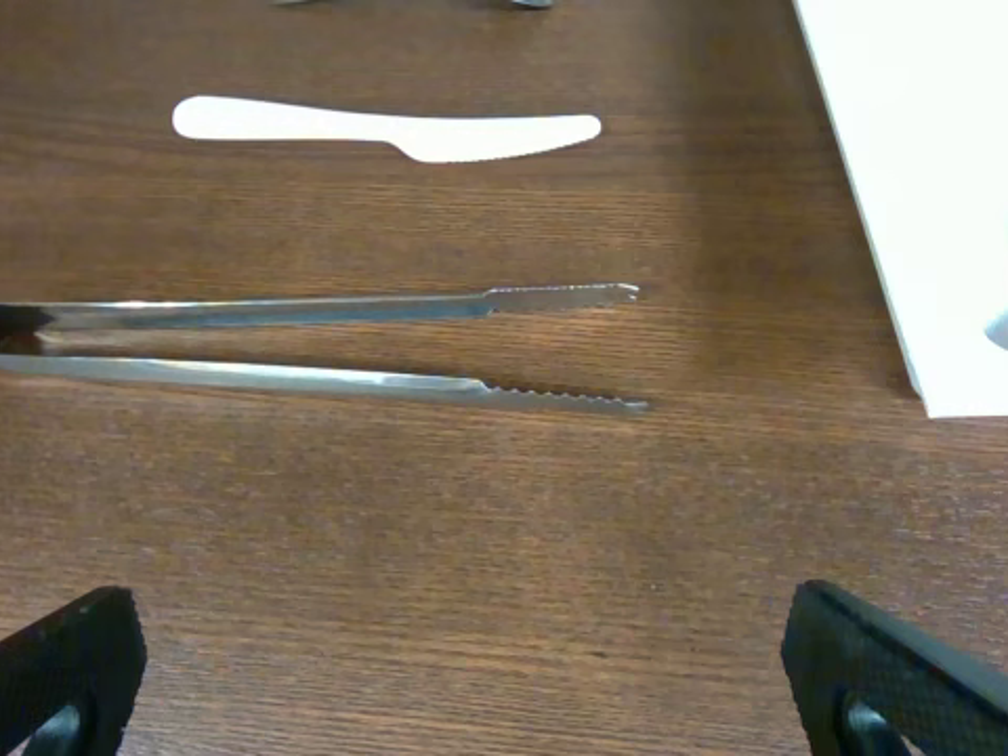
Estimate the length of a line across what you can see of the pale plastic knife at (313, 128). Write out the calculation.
Physical size ≈ 16.9 cm
Opposite edges: (172, 121), (573, 143)
Size in the image = √((573 − 172)² + (143 − 121)²) = 402 px
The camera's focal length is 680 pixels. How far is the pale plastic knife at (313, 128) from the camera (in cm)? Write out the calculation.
Depth = focal length × physical size ÷ size in the image = 680 × 16.9 ÷ 402 = 28.6 cm
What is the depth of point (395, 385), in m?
0.220
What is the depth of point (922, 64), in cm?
25.5
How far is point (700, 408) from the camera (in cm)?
20.7
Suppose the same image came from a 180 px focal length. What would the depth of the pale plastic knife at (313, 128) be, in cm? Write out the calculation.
Depth = focal length × physical size ÷ size in the image = 180 × 16.9 ÷ 402 = 7.6 cm
